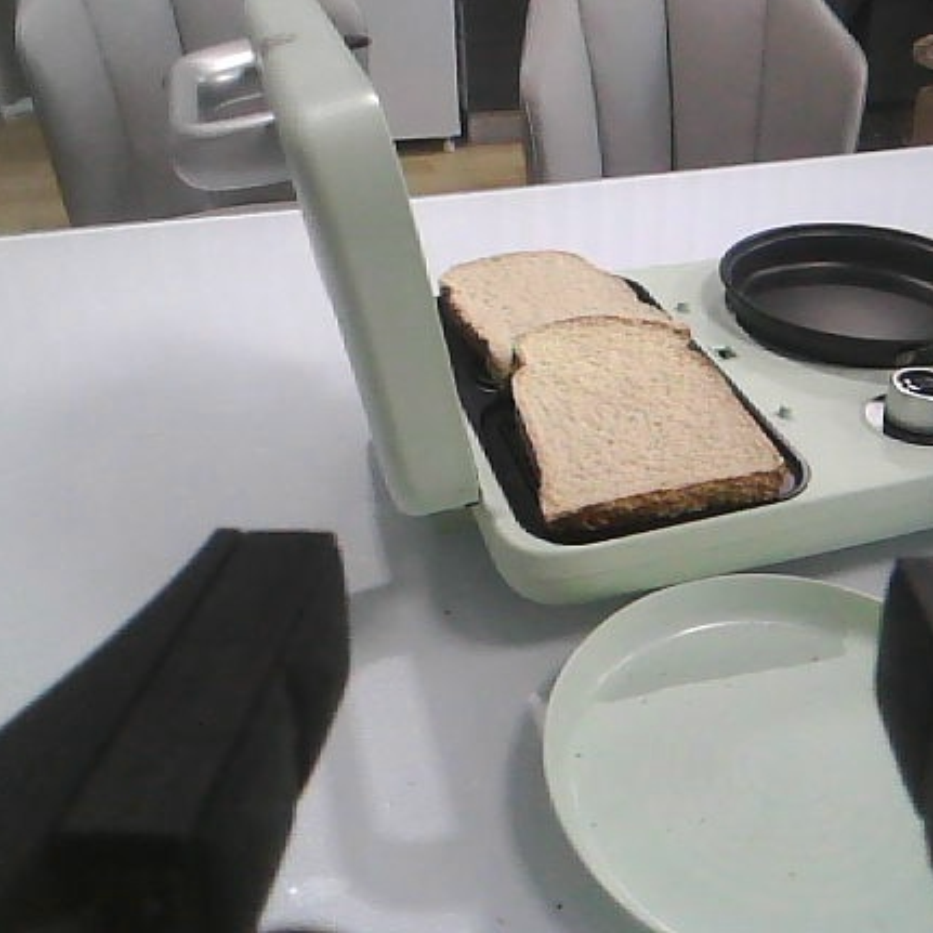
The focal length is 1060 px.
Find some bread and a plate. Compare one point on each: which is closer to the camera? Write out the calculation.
Bread: pixel (641, 436), depth ≈ 47.3 cm
Plate: pixel (728, 791), depth ≈ 39.3 cm
Comparison: 39.3 < 47.3
Closer: plate
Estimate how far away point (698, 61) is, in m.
1.464
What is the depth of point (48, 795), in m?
0.070
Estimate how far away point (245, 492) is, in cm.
55.7
